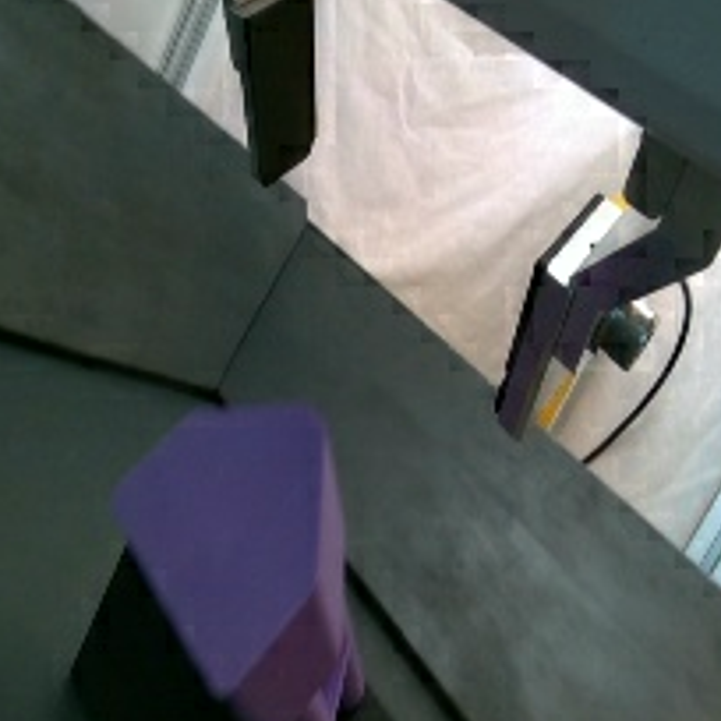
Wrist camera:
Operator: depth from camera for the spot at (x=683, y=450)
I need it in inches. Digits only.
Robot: 20.2
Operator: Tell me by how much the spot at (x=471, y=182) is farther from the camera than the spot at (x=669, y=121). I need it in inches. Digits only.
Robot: 22.1
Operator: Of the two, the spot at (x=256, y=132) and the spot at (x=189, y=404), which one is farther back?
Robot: spot at (x=189, y=404)
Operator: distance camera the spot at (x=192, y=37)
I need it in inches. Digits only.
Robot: 37.0
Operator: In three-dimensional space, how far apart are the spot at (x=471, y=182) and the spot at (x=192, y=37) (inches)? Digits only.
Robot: 22.3
